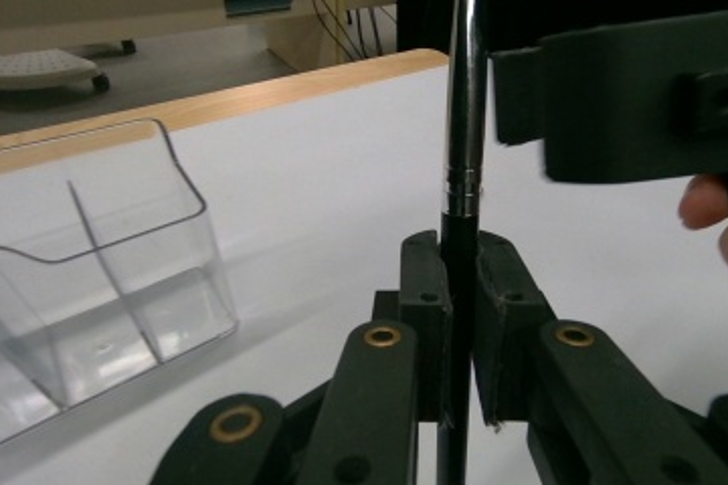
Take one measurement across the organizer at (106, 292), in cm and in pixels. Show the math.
Physical span ≈ 11.5 cm
Edge pixels: (55, 140), (108, 387)
Apparent span = √((108 − 55)² + (387 − 140)²) = 253 px
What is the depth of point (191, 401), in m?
0.212
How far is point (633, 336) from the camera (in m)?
0.266
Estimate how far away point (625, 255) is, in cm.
31.8
